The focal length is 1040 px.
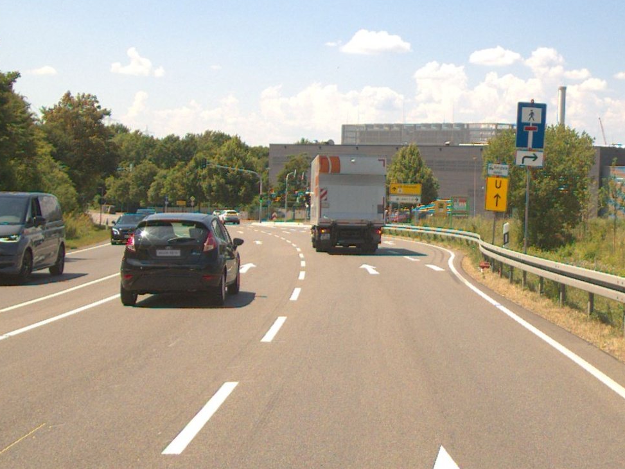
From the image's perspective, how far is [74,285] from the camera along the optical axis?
73.6 feet

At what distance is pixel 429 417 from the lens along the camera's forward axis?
25.8ft

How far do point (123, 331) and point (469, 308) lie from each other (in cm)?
590

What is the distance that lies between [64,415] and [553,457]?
3.79m

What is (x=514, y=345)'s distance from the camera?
479 inches

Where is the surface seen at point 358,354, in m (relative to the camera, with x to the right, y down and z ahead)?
(0.51, 1.26, 11.50)

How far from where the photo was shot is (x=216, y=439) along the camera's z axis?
727cm

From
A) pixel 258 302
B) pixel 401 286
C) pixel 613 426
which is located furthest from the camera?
pixel 401 286

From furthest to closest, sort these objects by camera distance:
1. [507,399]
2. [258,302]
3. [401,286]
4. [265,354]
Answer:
1. [401,286]
2. [258,302]
3. [265,354]
4. [507,399]

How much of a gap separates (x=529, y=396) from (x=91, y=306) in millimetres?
10151

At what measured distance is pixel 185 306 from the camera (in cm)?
1735

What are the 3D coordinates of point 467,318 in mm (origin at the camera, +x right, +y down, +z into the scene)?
(2269, 1187, 15105)

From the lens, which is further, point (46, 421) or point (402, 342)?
point (402, 342)

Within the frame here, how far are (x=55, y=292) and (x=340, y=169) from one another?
1898cm

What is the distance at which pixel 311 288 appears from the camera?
2138cm

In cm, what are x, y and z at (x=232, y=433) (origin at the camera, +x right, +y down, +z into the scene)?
(-55, 132, 736)

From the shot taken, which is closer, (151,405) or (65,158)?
(151,405)

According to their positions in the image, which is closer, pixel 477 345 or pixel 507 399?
pixel 507 399

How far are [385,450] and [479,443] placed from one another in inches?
25.8

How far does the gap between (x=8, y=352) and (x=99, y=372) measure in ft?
6.48

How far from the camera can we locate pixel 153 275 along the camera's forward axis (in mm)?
16128

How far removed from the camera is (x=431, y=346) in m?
11.9

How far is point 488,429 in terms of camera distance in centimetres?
740
